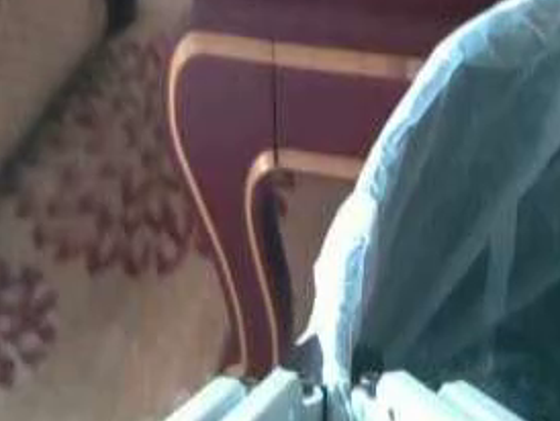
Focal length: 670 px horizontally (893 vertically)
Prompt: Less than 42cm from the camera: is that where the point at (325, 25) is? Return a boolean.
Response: False

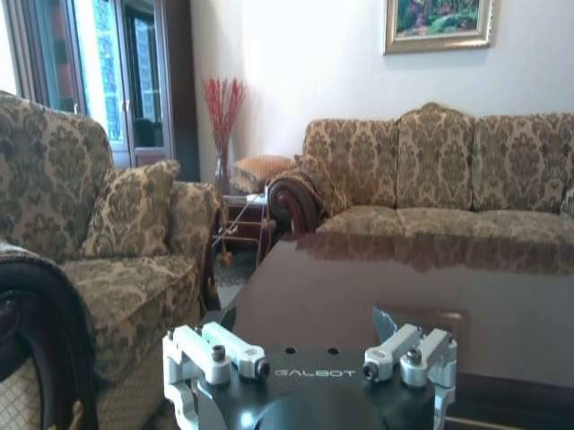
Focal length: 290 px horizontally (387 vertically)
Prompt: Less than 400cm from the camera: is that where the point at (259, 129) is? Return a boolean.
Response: True

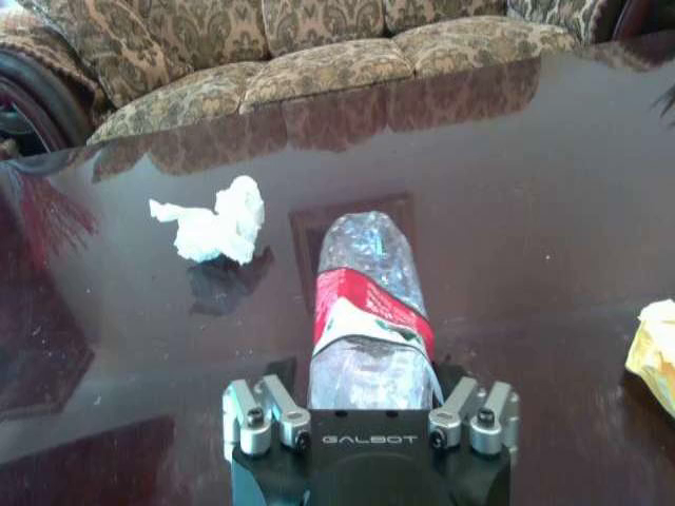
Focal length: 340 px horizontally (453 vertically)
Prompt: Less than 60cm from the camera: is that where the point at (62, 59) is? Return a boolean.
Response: False

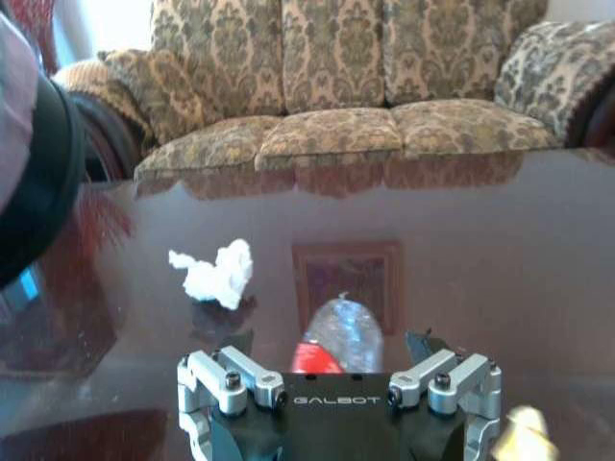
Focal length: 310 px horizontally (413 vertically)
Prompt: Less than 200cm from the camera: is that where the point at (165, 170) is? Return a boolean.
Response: True

